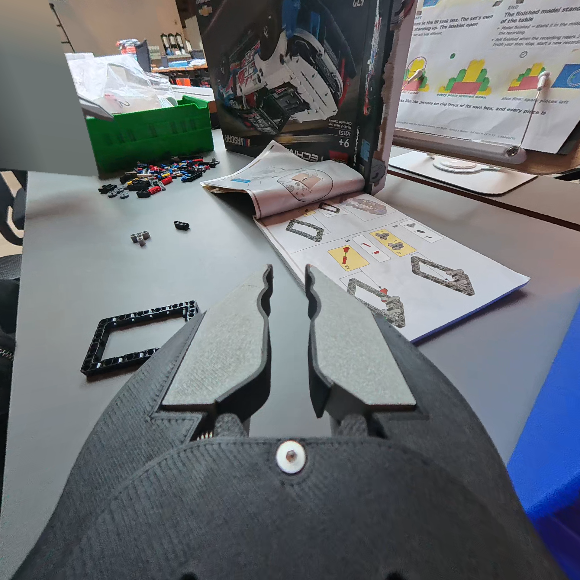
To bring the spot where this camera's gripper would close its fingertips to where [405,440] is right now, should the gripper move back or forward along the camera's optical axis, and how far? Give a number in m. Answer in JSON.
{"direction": "back", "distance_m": 0.096}

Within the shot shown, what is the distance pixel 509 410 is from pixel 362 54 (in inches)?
17.14

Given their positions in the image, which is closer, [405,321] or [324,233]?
[405,321]

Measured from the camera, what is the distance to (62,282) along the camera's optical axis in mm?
283

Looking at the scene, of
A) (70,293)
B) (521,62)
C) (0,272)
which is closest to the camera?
(70,293)

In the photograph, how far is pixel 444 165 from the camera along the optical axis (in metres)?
0.47

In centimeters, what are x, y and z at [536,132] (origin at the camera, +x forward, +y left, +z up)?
(30.5, -30.8, 19.7)

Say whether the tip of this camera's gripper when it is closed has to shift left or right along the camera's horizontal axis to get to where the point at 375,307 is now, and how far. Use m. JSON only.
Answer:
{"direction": "right", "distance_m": 0.080}

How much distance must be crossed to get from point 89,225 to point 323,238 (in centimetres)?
36.4

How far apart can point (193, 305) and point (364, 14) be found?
0.41 meters

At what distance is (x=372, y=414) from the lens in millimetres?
63

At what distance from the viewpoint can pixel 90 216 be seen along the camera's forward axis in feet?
1.32

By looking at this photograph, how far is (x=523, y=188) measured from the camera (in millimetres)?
400

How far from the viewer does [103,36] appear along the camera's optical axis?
480.8 cm

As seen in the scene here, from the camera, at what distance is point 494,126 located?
32.9 cm

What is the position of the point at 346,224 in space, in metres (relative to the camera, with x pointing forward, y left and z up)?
(0.330, -0.076, 0.088)

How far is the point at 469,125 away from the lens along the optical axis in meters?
0.35

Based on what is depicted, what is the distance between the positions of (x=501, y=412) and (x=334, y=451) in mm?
178

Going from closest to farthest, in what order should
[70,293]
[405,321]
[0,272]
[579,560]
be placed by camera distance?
[579,560] < [405,321] < [70,293] < [0,272]

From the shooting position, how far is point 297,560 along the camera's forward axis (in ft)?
0.12

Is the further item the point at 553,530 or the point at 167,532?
the point at 553,530

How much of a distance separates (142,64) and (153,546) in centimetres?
382.6

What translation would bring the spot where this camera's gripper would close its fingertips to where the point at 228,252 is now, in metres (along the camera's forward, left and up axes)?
(0.157, 0.078, 0.034)

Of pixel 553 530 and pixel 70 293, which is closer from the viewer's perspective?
pixel 553 530

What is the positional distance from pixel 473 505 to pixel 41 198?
69.5 cm

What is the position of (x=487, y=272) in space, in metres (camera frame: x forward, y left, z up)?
(0.249, -0.202, 0.018)

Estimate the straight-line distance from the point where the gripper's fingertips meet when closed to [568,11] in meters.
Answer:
0.47
